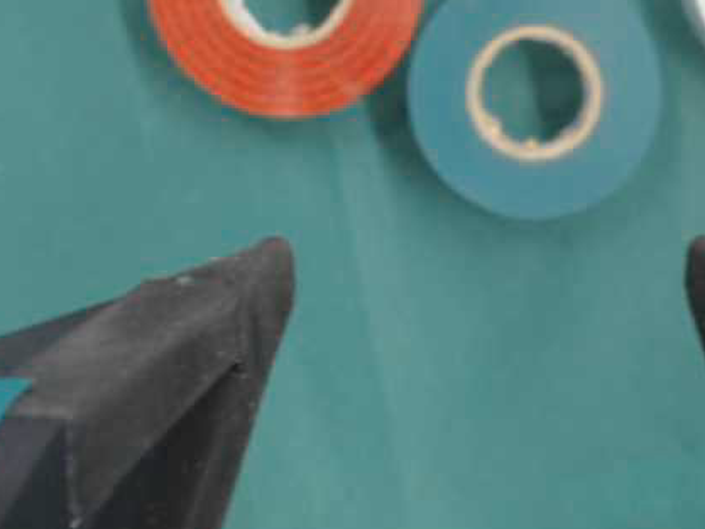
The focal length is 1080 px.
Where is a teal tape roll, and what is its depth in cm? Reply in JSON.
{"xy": [565, 9], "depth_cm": 30.0}
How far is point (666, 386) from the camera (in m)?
0.334
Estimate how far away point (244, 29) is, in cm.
29.7
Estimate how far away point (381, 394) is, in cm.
33.1
